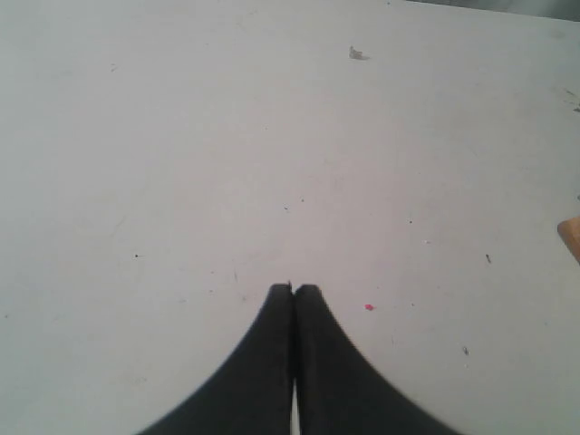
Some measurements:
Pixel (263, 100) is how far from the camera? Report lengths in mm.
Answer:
431
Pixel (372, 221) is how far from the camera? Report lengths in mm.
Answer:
321
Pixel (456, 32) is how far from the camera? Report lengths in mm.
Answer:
587
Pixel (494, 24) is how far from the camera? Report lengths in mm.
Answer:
612
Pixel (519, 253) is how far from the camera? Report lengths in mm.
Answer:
311
